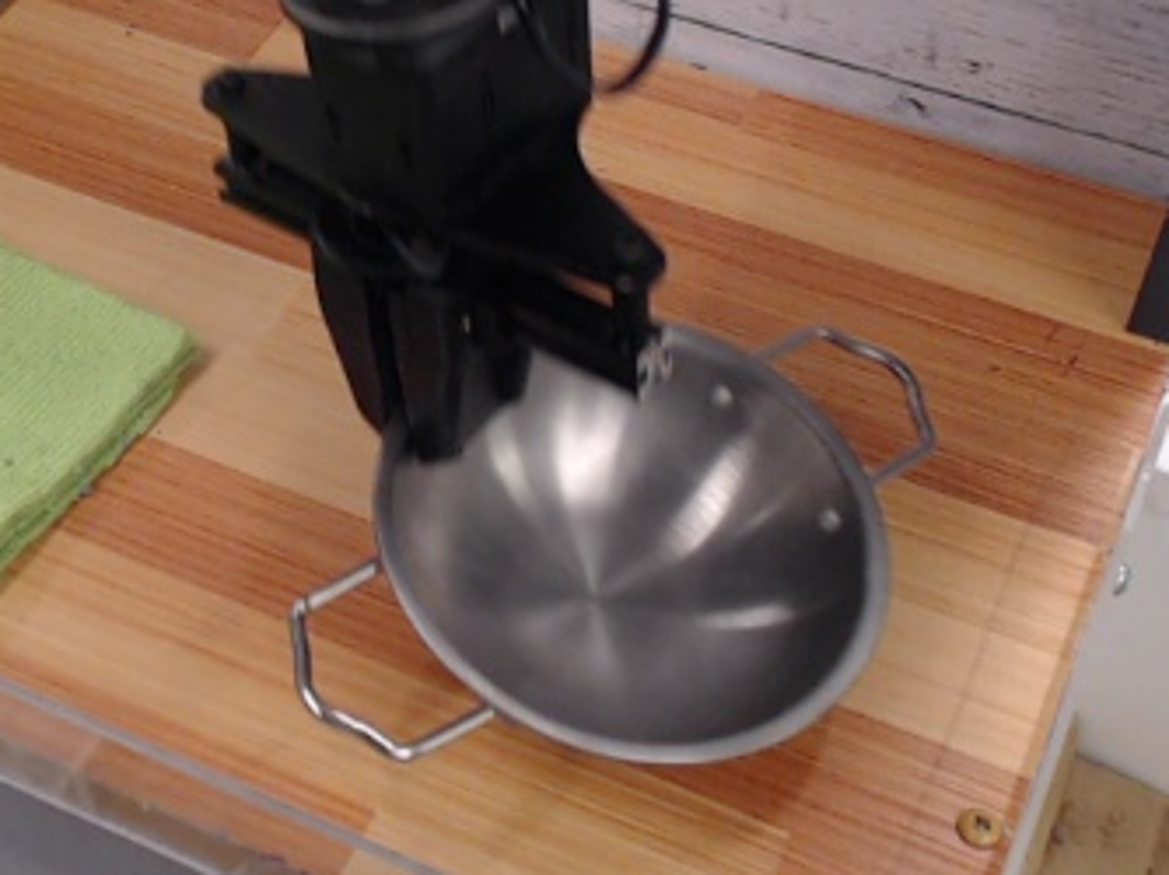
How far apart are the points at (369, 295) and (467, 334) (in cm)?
2.6
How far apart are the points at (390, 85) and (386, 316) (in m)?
0.067
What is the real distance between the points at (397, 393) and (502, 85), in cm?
8.0
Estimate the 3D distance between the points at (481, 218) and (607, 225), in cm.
2.2
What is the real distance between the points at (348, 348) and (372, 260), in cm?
2.2
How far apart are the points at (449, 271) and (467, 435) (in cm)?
4.0
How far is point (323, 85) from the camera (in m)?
0.366
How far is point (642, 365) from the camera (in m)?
0.372
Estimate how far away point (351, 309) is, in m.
0.399
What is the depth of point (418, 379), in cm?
40.0
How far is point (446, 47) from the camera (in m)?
0.350
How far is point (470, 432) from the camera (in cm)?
40.6
